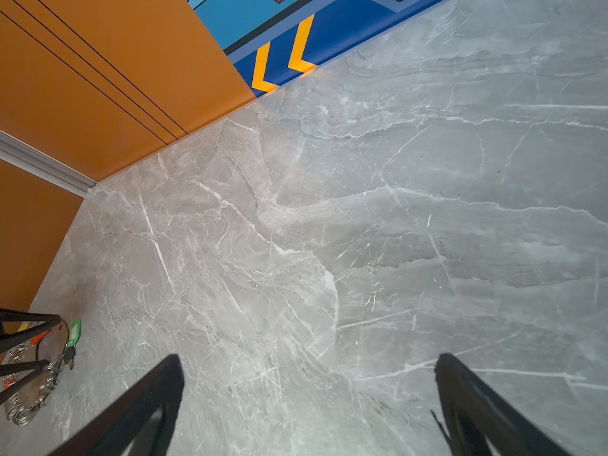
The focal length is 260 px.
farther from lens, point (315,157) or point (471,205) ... Point (315,157)
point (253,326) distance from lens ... 10.8 in
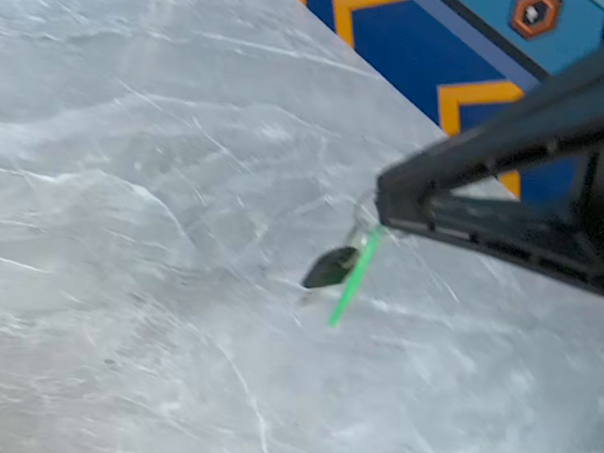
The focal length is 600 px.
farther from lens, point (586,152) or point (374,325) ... Point (374,325)
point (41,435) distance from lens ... 11.4 in
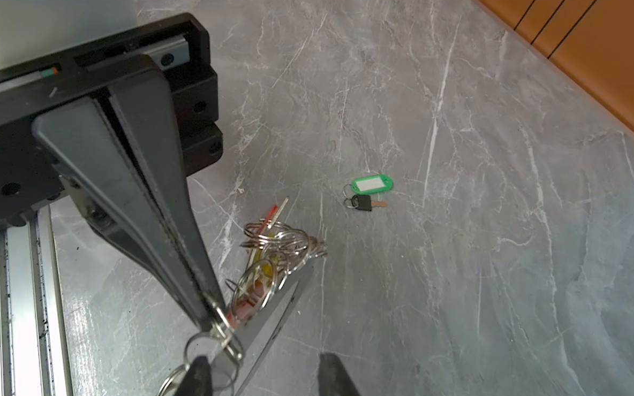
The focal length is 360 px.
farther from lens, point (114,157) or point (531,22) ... Point (531,22)
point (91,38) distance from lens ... 4.8 in
